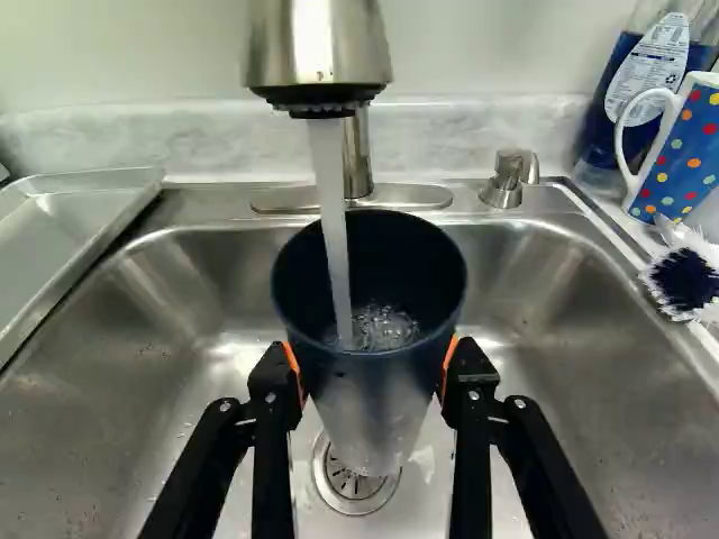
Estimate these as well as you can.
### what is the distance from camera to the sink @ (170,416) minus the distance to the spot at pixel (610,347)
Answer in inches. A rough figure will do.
3 inches.

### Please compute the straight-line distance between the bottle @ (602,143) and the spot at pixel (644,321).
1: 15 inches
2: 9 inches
2: 9 inches

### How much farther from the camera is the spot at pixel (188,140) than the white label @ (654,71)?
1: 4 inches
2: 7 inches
1: 4 inches

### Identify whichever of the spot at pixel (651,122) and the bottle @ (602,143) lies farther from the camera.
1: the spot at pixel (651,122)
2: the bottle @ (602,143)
2: the bottle @ (602,143)

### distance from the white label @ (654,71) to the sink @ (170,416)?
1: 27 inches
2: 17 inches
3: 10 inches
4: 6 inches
1: 27 inches

